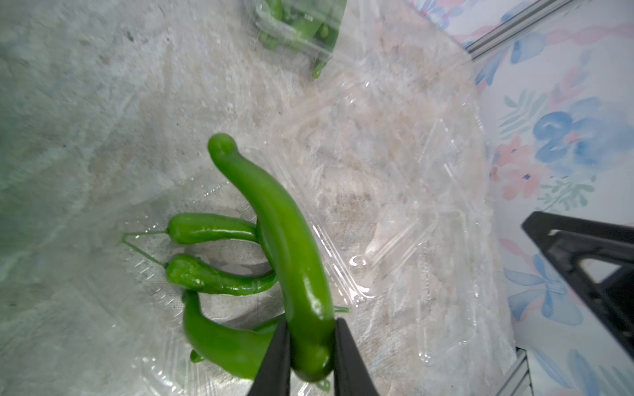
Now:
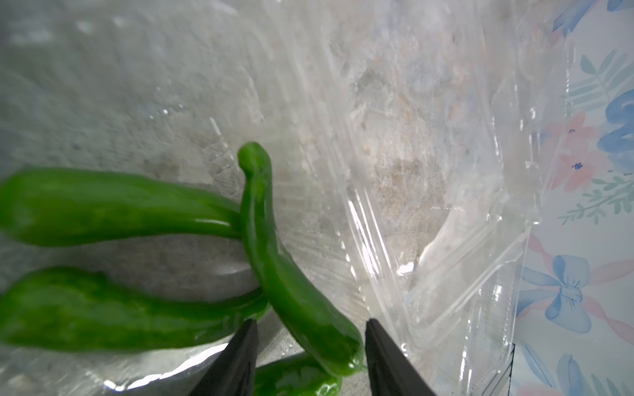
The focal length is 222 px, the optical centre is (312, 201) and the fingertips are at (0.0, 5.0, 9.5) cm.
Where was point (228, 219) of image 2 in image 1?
[251, 234]
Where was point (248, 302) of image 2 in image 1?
[264, 277]
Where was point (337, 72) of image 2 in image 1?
[301, 151]
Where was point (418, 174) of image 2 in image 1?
[371, 200]
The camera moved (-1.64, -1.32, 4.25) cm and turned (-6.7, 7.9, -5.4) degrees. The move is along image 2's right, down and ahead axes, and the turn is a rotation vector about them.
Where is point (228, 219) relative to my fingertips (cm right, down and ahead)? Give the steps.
Match in image 1: (251, 234)
Lens distortion: small, but non-square pixels can throw off triangulation
Depth: about 8.7 cm
Right of the camera = (x - centre x) * depth / focal length = (228 - 312) * 8.7 / 222 = -3.3 cm
Down from the camera = (y - centre y) * depth / focal length = (219 - 201) * 8.7 / 222 = 0.7 cm
From the fingertips = (right, down, depth) - fingertips = (-3.3, 0.7, 8.7) - (0.0, 5.0, 9.5) = (-3.3, -4.3, -0.8) cm
If I closed now, would that point be between the fingertips? no
